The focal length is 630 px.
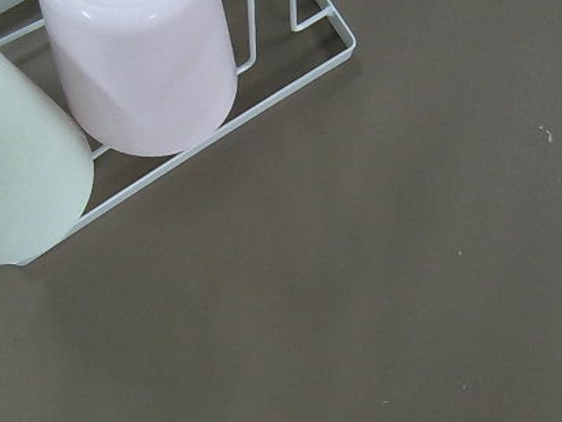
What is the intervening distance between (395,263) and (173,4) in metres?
0.206

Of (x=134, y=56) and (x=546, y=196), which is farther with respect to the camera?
(x=546, y=196)

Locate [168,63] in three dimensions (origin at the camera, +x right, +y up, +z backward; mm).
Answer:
(-39, 51, -222)

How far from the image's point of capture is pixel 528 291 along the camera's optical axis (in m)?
0.363

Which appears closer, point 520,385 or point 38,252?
point 38,252

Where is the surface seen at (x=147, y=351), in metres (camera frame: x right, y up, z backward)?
(-0.072, -0.076, -0.339)

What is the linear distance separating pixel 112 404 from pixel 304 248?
0.133 m

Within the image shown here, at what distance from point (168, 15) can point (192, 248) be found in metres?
0.167

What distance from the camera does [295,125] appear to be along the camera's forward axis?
36.7cm

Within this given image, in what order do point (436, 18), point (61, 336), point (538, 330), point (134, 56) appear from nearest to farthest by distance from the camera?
point (134, 56) → point (61, 336) → point (538, 330) → point (436, 18)

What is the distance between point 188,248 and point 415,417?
15.7 centimetres

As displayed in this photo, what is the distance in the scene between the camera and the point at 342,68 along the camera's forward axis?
1.229 feet

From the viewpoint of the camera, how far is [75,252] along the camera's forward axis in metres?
0.344

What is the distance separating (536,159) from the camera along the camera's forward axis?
1.235 feet

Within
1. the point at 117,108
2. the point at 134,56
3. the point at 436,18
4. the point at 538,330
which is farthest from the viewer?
the point at 436,18

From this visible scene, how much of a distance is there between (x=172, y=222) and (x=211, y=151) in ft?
0.150

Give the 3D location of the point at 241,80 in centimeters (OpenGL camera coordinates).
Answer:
(-2.3, 7.4, -36.7)

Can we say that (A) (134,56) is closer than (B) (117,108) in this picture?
Yes

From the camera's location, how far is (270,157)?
362 mm

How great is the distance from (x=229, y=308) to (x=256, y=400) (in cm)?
5.2

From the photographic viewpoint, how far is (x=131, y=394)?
0.335 m

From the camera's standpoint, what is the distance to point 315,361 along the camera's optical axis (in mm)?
346

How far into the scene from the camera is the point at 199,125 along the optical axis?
263mm
